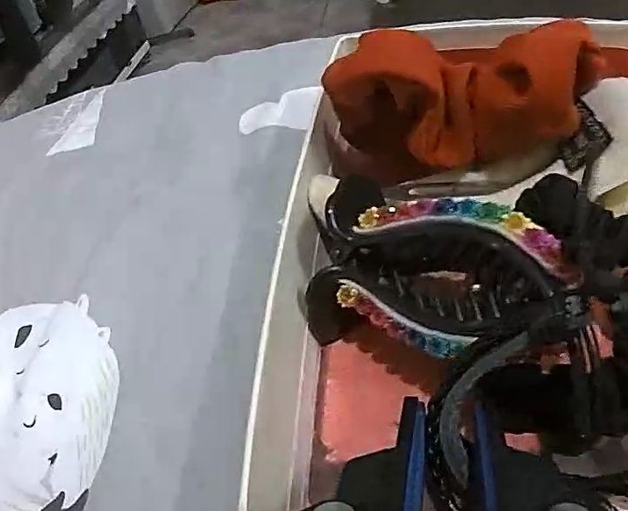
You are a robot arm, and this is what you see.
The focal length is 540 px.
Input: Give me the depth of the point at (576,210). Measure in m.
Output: about 0.120 m
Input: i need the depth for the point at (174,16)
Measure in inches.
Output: about 101.4 in
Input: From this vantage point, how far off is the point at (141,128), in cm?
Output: about 27.5 cm
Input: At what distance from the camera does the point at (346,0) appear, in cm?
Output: about 234.2 cm
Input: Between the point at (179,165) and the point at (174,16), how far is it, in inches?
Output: about 106.8 in
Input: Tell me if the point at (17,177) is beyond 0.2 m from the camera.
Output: yes
